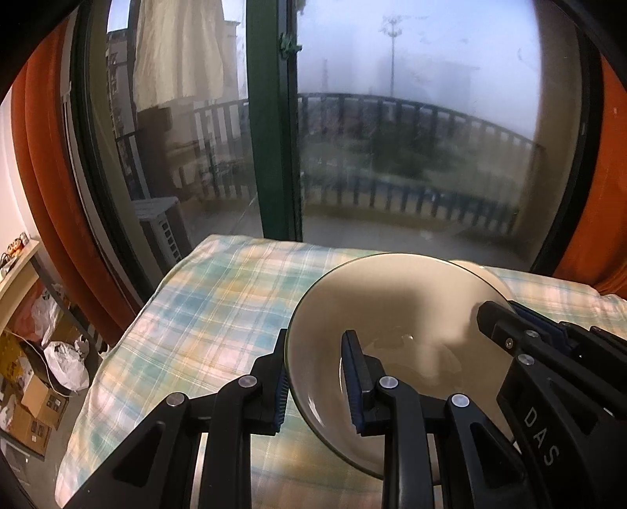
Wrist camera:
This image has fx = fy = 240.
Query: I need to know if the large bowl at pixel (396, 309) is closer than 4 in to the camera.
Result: no
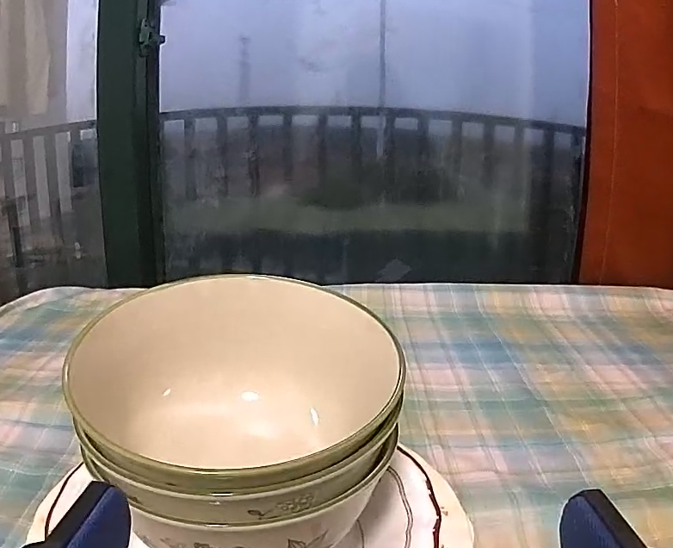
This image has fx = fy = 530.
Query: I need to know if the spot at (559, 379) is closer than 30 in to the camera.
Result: yes
